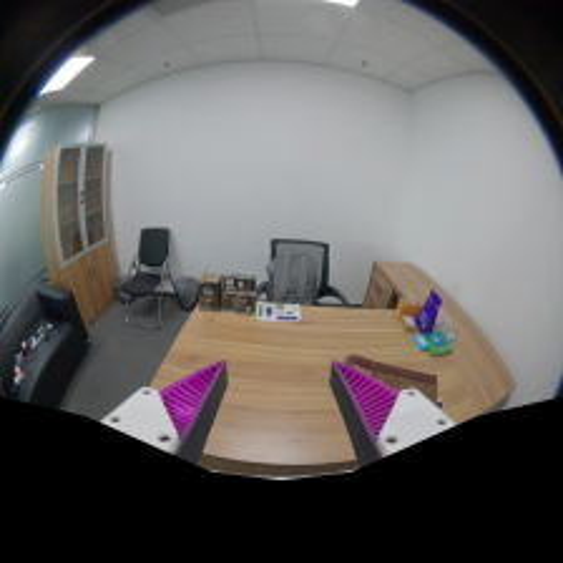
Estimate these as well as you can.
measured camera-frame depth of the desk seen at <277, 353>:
0.74 m.
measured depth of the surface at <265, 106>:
1.43 m.
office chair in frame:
Yes.
